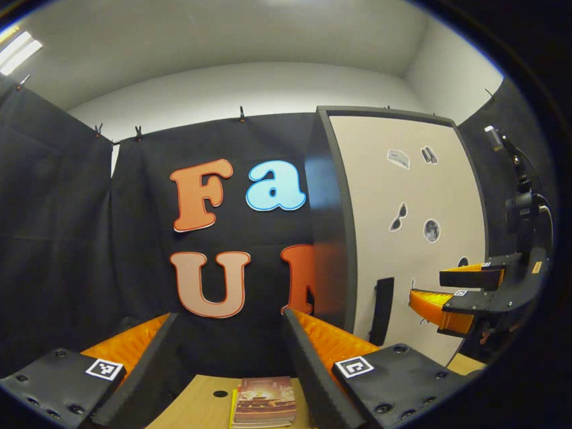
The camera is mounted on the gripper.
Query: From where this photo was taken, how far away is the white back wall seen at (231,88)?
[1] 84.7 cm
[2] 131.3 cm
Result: 2
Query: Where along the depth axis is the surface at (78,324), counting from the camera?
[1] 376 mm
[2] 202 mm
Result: 1
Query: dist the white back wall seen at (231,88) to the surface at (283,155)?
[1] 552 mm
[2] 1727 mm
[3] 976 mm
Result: 3
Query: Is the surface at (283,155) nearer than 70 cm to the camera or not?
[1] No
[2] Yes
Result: 1
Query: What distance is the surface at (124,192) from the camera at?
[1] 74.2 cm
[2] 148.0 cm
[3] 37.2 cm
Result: 1
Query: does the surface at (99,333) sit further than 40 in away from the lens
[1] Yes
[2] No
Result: 2
